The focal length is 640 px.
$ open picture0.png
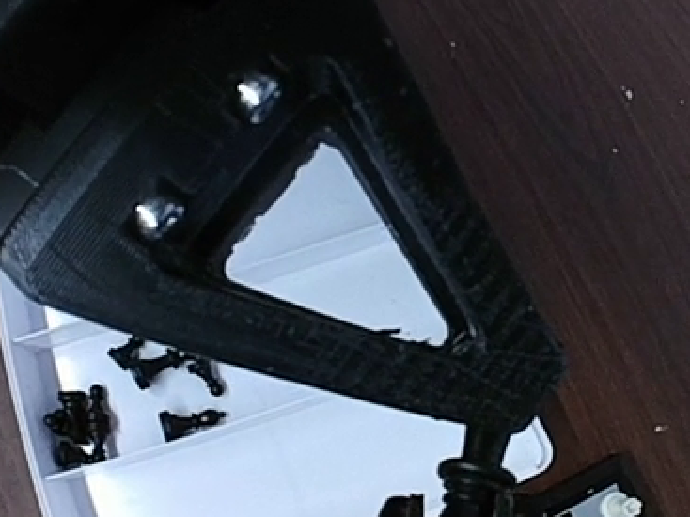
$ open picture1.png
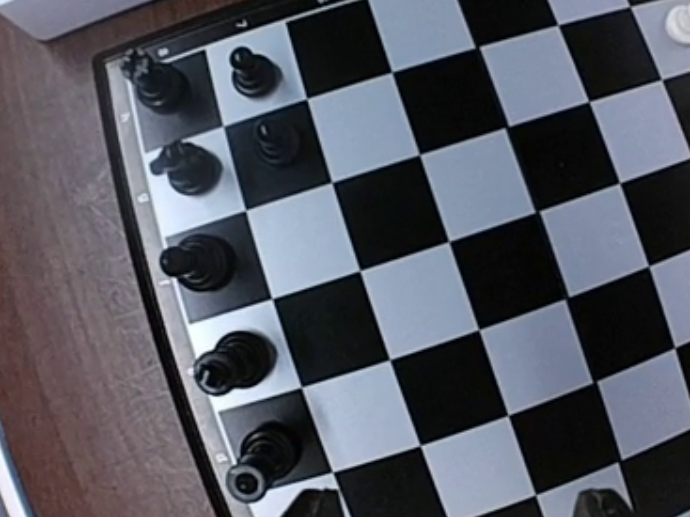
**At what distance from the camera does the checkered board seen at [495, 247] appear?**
~8.3 inches.

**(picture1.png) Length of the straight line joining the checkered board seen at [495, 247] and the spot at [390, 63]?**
~2.9 inches.

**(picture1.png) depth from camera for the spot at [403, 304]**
~8.4 inches.

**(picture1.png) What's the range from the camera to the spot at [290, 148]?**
~8.4 inches.

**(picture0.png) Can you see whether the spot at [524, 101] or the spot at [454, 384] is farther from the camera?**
The spot at [524, 101].

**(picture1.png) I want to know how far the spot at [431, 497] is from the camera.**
~8.3 inches.

